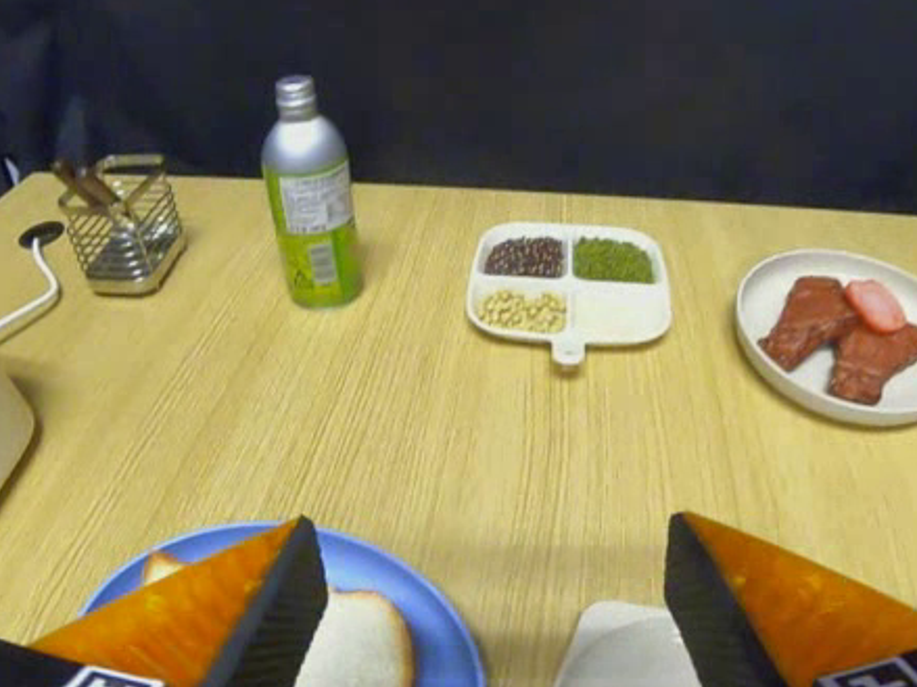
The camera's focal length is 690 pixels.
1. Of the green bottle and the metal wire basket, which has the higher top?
The green bottle.
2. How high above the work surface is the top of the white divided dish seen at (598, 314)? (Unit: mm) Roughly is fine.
17mm.
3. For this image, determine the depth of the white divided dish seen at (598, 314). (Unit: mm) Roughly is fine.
520mm.
